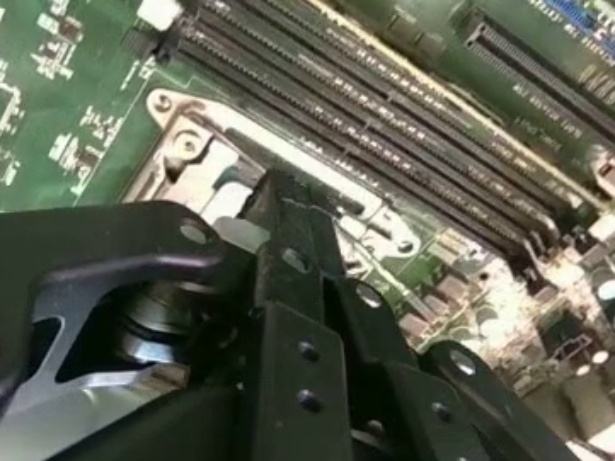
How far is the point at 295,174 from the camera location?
8.43 inches

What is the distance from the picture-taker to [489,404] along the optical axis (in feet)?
0.359

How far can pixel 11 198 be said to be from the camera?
8.51 inches

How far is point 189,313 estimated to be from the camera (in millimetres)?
107

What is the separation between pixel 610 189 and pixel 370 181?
7.6 cm

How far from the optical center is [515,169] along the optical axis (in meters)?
0.215

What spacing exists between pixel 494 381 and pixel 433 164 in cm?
10.5

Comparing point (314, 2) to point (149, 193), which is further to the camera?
point (149, 193)

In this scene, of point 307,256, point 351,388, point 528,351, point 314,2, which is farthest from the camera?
point 528,351

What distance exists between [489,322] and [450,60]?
0.097 meters

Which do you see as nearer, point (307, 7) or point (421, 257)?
point (307, 7)

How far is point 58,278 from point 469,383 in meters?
0.068

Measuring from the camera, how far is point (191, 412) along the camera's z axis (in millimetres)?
80

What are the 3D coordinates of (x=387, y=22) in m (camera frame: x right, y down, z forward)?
(0.022, -0.057, 0.189)

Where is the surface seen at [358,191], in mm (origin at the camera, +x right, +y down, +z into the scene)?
(16, -12, 219)

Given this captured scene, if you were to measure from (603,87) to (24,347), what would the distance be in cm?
18.4

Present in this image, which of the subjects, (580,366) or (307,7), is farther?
(580,366)

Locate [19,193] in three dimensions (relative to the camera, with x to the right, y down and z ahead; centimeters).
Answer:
(-9.5, -1.2, 21.5)

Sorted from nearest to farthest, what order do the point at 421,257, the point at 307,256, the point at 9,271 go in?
the point at 9,271 → the point at 307,256 → the point at 421,257

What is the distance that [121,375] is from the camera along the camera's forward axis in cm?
10.2

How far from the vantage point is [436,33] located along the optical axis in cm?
19.2

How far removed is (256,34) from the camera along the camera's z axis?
18.8 centimetres

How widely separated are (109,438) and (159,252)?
0.035 m
